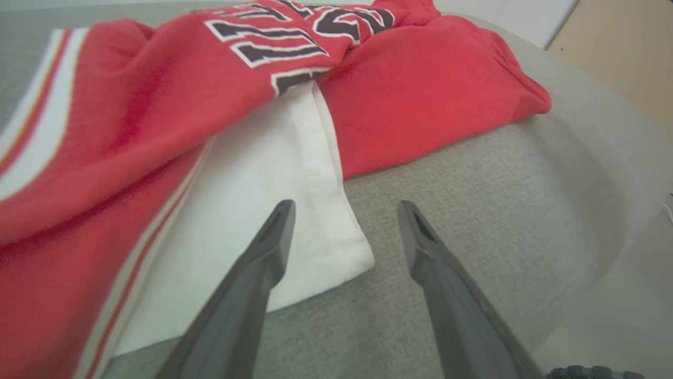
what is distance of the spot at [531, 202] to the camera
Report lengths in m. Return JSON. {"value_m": 0.185}
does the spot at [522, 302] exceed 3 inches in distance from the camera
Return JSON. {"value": true}
